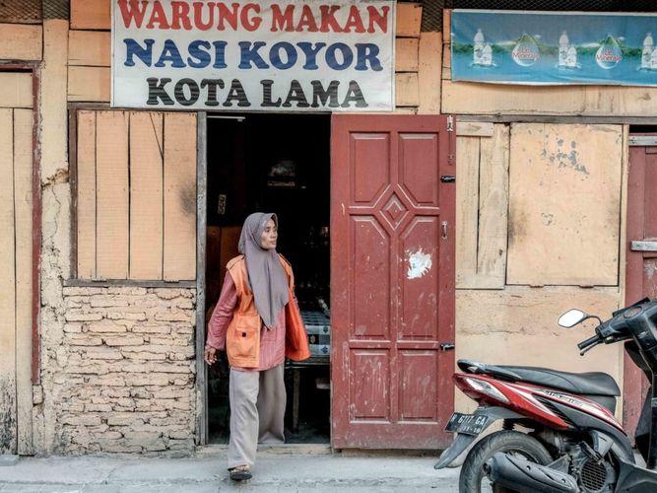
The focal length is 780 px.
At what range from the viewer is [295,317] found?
211 inches

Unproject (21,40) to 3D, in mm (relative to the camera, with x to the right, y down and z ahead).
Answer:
(-2167, -1448, 5444)

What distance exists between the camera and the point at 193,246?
5.53 meters

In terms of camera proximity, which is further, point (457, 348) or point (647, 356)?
point (457, 348)

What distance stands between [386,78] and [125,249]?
2.23 metres

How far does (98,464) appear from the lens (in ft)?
17.8

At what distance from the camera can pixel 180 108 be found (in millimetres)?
5498

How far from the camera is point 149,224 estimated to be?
18.1 ft

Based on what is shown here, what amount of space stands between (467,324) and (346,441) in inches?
47.7

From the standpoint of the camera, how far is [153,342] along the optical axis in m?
5.53

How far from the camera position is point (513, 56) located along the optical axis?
18.3 feet

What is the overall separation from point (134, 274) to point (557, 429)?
304 centimetres

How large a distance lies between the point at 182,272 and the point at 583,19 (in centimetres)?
340

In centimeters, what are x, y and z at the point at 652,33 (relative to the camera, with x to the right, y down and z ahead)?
(233, -154, 560)

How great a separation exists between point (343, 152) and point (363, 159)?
16 cm

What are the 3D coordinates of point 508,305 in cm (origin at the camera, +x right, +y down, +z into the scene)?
(131, 43, 565)

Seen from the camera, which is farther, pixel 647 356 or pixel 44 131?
pixel 44 131

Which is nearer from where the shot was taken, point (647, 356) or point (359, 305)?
point (647, 356)

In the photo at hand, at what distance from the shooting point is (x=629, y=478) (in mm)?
4101

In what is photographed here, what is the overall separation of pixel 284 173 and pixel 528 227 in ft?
10.7

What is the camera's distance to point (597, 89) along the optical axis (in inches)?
222
